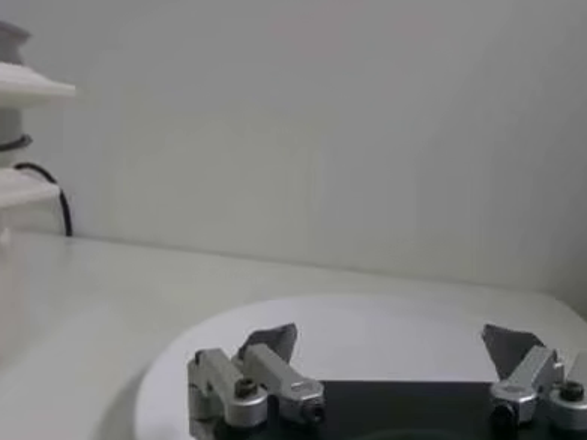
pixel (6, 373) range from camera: 36.0 cm
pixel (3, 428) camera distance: 30.6 cm
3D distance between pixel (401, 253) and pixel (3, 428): 43.8 cm
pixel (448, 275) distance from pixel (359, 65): 28.5 cm
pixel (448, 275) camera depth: 61.6 cm
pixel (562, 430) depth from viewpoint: 12.9 cm
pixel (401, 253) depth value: 61.6 cm
